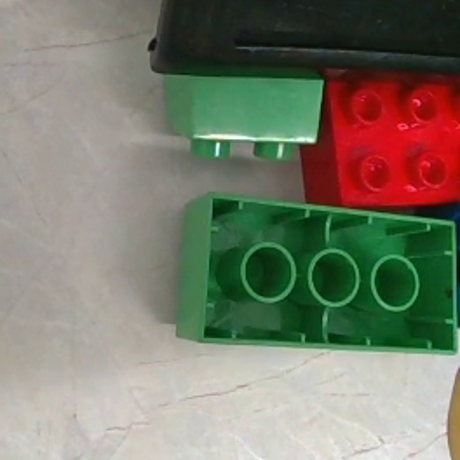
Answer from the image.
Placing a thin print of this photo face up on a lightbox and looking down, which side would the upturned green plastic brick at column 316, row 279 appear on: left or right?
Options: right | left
right
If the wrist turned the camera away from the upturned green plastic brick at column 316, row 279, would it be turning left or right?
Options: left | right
left
